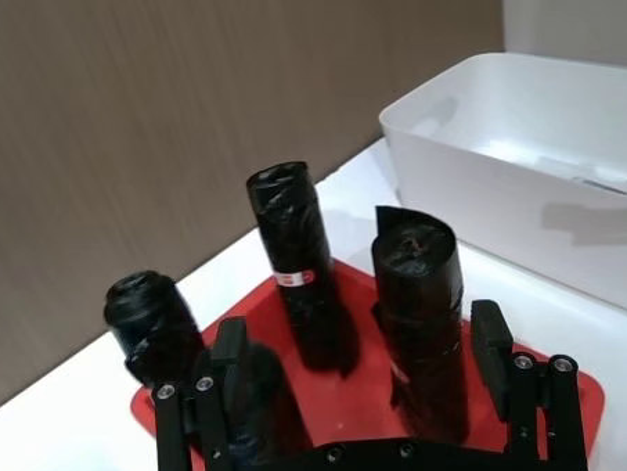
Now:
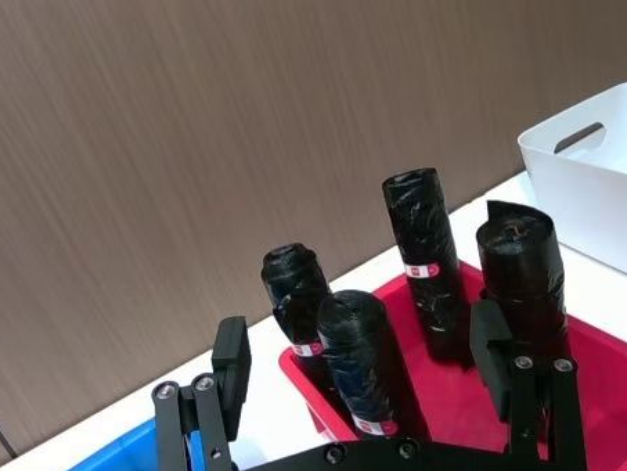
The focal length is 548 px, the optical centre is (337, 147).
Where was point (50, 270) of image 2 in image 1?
out of view
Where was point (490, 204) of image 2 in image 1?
[380, 208]
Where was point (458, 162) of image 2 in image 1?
[312, 139]
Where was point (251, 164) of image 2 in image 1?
[73, 158]
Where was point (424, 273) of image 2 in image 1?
[298, 281]
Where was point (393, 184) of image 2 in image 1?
[260, 185]
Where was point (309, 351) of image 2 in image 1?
hidden
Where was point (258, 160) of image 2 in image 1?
[82, 152]
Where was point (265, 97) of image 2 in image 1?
[87, 75]
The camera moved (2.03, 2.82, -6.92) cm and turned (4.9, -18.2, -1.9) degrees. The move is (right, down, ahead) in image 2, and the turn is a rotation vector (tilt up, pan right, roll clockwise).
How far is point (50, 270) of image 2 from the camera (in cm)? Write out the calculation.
Match in image 1: out of view, so can't triangulate
Depth by eye: about 50.9 cm
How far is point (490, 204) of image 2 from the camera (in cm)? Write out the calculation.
Match in image 1: (380, 208)
Lens distortion: small
Corrected for the turn = (380, 208) rotated by (-4.9, 18.2, 1.9) degrees = (565, 268)
Parallax in x = 565 - 490 = 75 px
Pixels from centre = 565 - 337 = 228 px
Depth = (focal length * move right - pixels from centre * move ahead) / parallax = (548 * 2.03 - 228 * (-6.92)) / 75 = (1112.44 - (-1577.76)) / 75 = 2690.2 / 75 = 35.9 cm
